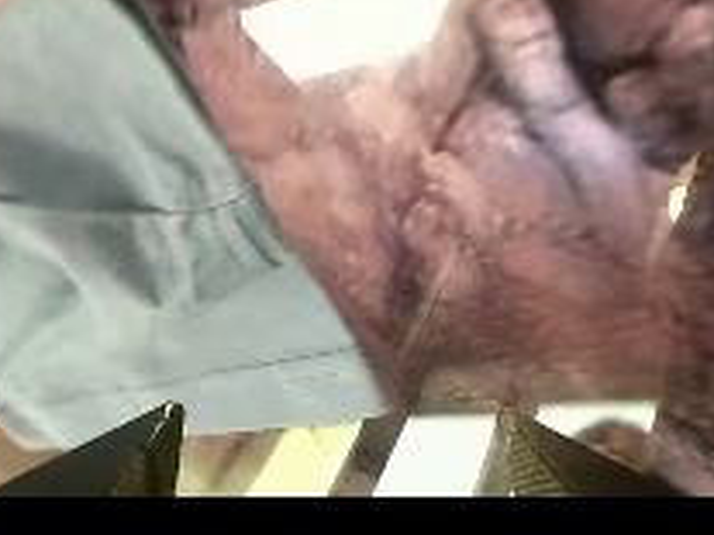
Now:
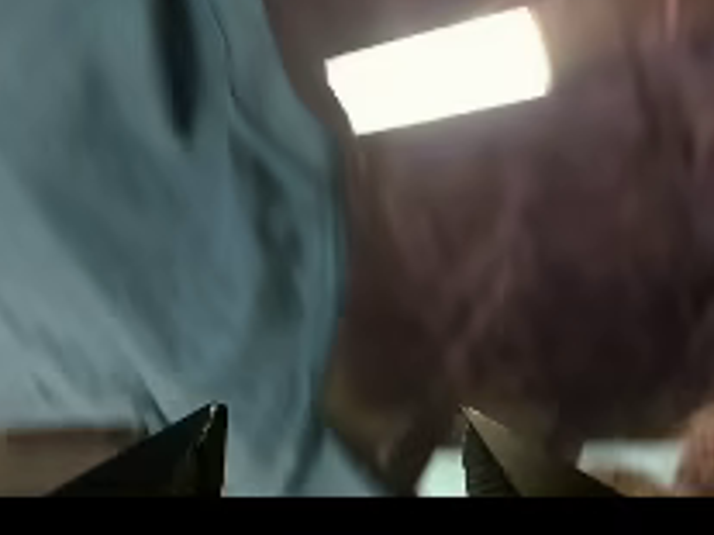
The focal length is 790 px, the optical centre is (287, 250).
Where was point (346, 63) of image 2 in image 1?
moved
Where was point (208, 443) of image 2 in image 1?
on the gripper
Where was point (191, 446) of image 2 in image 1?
on the gripper
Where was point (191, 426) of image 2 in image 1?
on the gripper
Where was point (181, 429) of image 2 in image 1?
on the gripper
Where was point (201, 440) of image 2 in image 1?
on the gripper
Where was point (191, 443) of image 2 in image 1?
on the gripper
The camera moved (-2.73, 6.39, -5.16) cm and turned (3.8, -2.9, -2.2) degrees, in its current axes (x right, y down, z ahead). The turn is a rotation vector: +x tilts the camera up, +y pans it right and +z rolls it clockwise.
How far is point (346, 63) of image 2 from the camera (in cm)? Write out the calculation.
Match in image 1: it moved, so can't triangulate
Depth ≈ 29.3 cm
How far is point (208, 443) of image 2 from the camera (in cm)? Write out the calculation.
Match in image 1: it moves with the camera, so can't triangulate
Depth ≈ 17.7 cm
